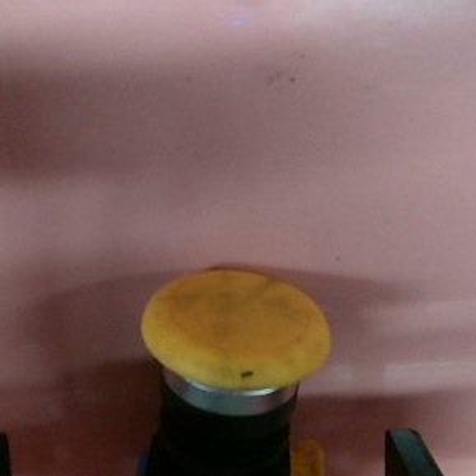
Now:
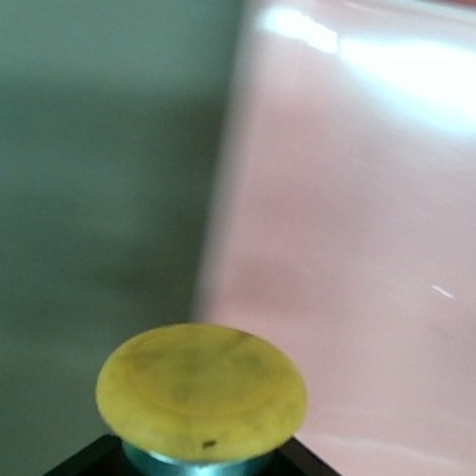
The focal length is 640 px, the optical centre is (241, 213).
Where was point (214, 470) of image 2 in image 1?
moved
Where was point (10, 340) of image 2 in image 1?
out of view
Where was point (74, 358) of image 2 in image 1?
out of view
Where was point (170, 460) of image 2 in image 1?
moved
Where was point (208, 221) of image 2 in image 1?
out of view
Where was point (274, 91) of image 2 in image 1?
out of view
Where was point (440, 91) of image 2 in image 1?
out of view
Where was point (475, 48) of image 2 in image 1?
out of view
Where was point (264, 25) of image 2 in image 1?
out of view
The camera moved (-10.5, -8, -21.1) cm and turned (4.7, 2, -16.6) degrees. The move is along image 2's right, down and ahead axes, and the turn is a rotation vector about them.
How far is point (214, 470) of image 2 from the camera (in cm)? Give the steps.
In image 1: it moved, so can't triangulate
Depth by eye: about 11.3 cm
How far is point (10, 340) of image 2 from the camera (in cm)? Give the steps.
In image 1: out of view, so can't triangulate
Depth by eye: about 37.3 cm
